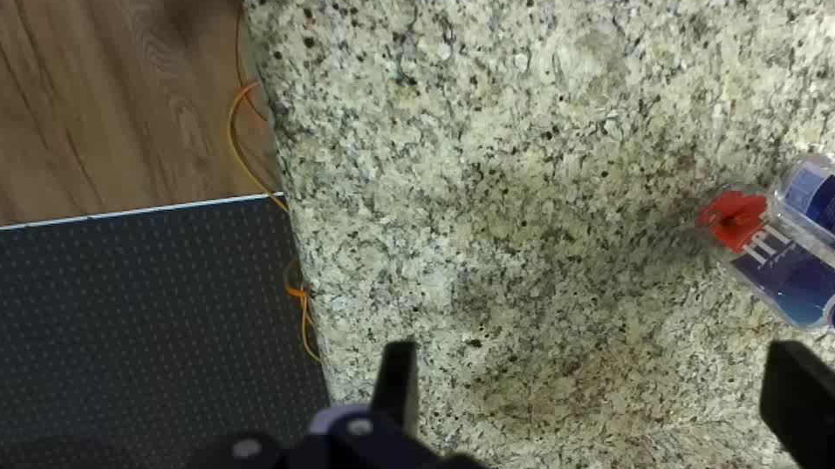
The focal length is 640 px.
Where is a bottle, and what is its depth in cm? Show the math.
Pixel: (787, 260)
Endpoints: (769, 304), (826, 234)
Apparent span = √((826 - 769)² + (304 - 234)²) = 90 px
Physical span ≈ 6.2 cm
Distance from the camera = focal length · physical span / apparent span = 640 · 6.2 / 90 = 44.1 cm
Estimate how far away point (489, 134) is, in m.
0.474
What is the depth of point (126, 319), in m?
1.406
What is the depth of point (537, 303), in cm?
56.3
